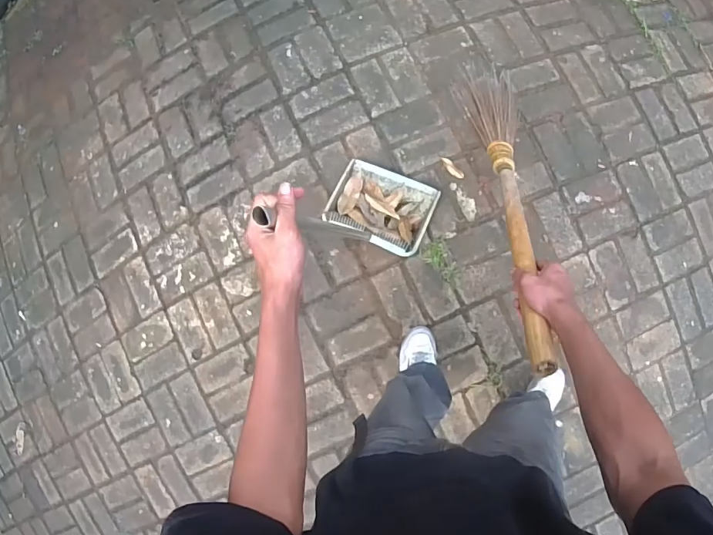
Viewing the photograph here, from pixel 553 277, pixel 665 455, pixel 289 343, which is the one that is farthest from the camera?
pixel 553 277

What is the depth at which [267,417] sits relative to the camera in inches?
16.74

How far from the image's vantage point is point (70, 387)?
1.496 metres

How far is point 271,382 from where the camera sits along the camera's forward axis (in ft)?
1.450

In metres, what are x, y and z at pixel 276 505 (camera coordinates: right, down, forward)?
(-0.075, 0.206, 0.377)

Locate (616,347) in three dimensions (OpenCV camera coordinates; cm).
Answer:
(80.3, 22.6, 129.9)

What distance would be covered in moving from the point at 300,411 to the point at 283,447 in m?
0.042

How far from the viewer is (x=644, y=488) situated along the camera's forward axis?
304 millimetres

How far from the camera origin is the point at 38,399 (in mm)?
1542

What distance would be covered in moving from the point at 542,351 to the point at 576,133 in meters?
1.105

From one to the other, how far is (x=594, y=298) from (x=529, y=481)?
1.064 m

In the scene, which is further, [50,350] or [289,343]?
[50,350]

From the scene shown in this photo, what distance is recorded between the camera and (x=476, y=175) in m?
1.374

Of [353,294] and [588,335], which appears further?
[353,294]

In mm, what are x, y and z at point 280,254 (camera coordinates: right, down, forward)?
(-80, -15, 498)

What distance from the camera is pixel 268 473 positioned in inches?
15.45

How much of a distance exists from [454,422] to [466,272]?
45.4cm

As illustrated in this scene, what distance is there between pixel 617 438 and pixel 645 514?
10.6 cm

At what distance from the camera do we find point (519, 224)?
28.68 inches

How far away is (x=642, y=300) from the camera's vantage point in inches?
51.47

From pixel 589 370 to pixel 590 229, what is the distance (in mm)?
1032

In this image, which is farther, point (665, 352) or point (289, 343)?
point (665, 352)

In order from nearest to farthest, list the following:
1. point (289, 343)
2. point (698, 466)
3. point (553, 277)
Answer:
point (289, 343) < point (553, 277) < point (698, 466)
